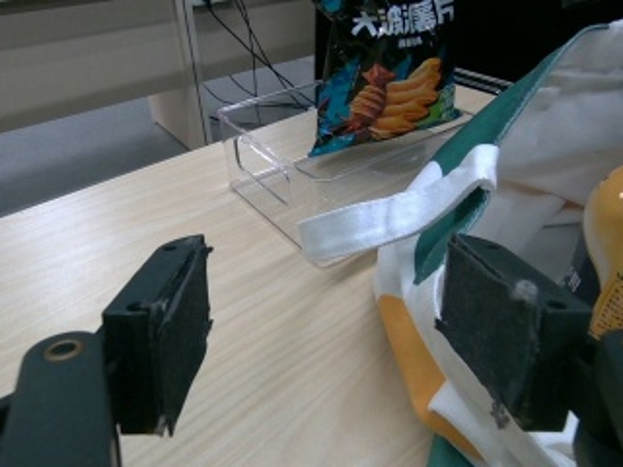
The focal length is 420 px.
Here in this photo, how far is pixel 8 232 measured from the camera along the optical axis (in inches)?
14.15

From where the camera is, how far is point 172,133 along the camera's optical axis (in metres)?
1.987

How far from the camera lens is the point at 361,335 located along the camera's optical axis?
10.93 inches

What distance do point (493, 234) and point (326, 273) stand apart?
129 millimetres

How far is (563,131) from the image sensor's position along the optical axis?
300 millimetres

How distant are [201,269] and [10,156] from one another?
2.215 m

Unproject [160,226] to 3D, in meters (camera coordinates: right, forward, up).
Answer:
(-0.133, 0.367, 0.006)

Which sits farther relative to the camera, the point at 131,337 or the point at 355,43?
the point at 355,43

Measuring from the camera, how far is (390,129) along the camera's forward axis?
402mm

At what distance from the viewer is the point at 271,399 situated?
24.1cm

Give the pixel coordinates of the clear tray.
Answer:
(269, 166)

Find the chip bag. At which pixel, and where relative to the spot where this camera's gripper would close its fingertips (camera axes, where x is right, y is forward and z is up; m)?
(388, 72), offset (0.062, 0.261, 0.149)

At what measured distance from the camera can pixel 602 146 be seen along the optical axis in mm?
311

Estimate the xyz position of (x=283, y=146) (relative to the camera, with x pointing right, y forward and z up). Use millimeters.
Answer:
(-32, 477, 98)

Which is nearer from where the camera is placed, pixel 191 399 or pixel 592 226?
pixel 592 226

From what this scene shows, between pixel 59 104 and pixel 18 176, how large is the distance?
0.582m

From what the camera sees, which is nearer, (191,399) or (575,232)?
(191,399)

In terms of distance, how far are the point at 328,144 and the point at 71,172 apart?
1.680 m

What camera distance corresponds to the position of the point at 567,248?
1.102 ft
